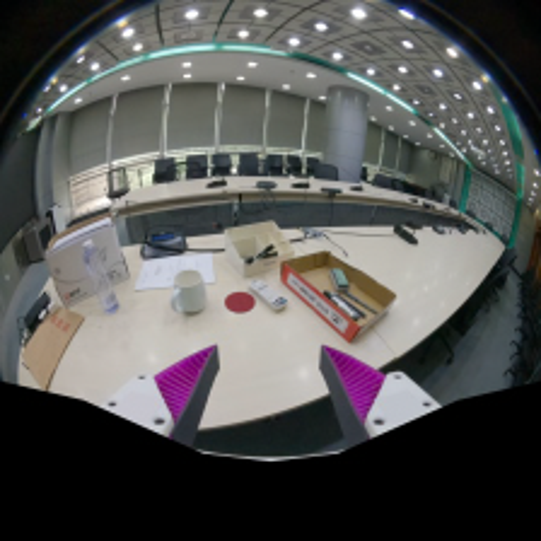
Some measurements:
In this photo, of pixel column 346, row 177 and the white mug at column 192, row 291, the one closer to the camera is the white mug at column 192, row 291.
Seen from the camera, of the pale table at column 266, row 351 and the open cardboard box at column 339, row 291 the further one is the open cardboard box.
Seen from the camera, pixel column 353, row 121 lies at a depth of 3.5 meters.
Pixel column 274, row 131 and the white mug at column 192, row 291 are 6.0 meters apart.
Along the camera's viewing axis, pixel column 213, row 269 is 0.8 meters out.
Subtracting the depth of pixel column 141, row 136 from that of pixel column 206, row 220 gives -1.3 meters.
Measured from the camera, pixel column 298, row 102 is 4.7 meters away.
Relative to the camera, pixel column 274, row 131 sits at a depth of 5.0 meters.
